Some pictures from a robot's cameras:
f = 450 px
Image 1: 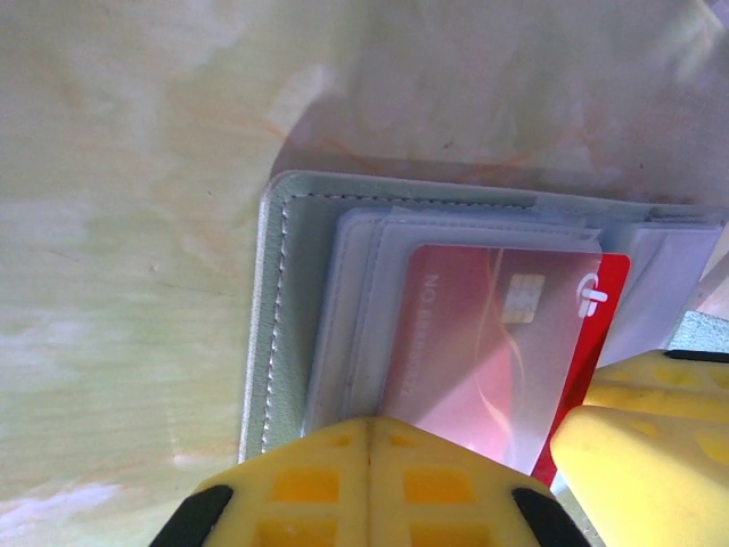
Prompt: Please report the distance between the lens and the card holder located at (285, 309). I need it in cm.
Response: Approx. 7.9cm.

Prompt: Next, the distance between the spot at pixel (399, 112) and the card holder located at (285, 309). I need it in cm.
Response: Approx. 3.9cm.

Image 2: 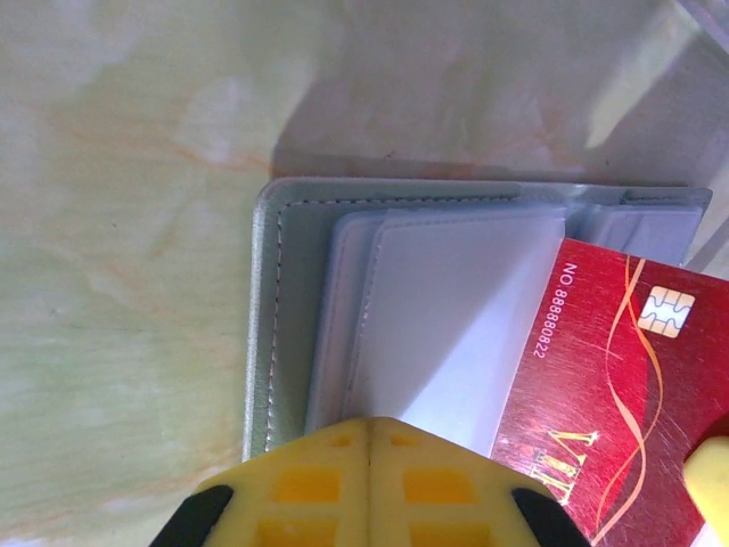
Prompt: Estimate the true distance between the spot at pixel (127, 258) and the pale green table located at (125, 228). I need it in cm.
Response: Approx. 0.4cm.

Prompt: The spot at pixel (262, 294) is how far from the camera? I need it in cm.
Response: Approx. 7.4cm.

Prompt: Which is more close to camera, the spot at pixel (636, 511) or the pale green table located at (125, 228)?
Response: The pale green table located at (125, 228).

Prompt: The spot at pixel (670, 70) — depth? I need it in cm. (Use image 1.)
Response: Approx. 11.1cm.

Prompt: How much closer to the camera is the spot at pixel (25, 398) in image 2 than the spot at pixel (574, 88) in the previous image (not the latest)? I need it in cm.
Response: 3.5cm.

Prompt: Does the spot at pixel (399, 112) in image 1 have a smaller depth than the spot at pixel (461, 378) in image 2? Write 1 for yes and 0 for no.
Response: 1

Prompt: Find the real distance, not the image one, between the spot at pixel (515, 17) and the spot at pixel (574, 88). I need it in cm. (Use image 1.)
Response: Approx. 2.5cm.

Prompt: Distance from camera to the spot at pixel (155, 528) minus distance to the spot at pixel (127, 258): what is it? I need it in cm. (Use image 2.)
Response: Approx. 2.2cm.

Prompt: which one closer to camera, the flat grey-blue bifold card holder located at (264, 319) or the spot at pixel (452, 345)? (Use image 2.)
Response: The flat grey-blue bifold card holder located at (264, 319).

